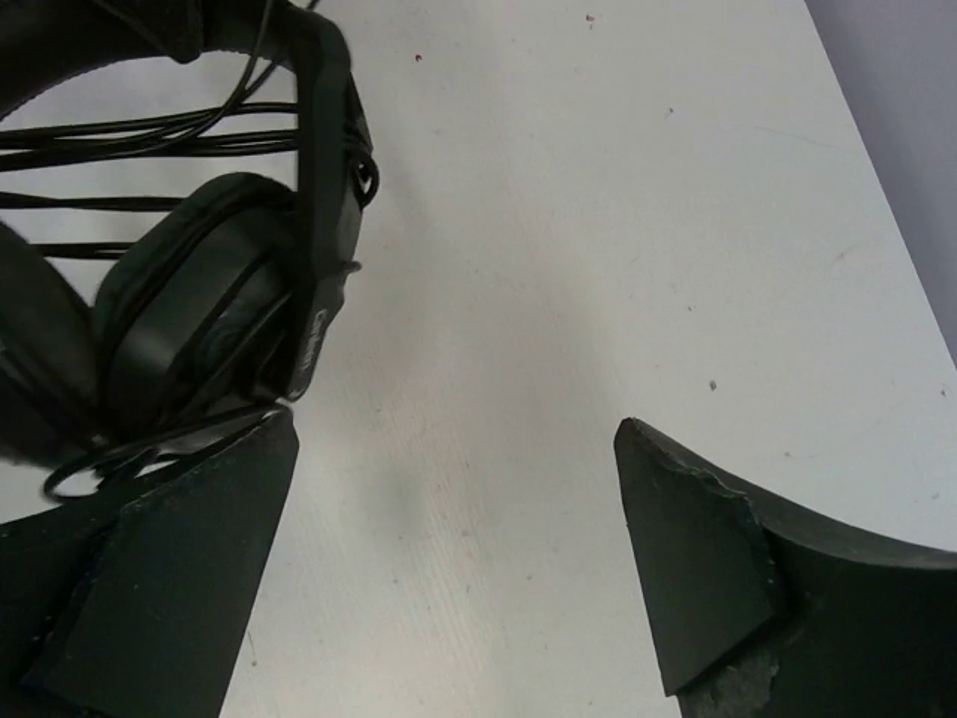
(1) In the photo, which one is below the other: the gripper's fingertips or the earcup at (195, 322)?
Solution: the gripper's fingertips
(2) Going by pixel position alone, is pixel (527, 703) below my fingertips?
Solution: yes
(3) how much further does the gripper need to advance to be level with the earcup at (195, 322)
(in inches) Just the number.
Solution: 1.2
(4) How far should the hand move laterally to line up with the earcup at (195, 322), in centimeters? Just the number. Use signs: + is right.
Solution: -7.2
